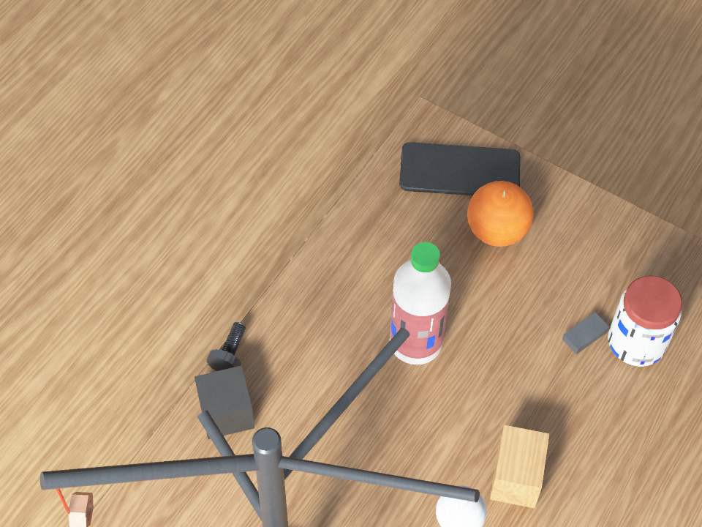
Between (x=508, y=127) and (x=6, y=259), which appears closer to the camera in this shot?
(x=6, y=259)

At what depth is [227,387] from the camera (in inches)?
57.61

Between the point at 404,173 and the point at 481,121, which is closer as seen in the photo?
the point at 404,173

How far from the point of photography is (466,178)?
1.671 metres

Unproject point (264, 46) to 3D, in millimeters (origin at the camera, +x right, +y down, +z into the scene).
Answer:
(-170, -425, 2605)

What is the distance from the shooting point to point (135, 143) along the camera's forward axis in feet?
8.130

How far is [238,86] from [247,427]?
1189 mm

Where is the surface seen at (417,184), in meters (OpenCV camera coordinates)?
(0.083, -0.099, 1.665)

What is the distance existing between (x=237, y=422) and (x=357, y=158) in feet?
3.505

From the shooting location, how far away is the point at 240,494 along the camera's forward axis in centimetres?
145.5

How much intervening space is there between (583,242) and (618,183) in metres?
0.844

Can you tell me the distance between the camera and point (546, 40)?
2.620 metres

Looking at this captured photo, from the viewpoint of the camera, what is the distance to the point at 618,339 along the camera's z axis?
59.76 inches

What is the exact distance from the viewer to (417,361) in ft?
5.037

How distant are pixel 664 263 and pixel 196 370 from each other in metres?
0.904

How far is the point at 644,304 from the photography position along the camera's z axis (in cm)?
146.9

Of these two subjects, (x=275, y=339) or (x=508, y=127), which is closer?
(x=275, y=339)
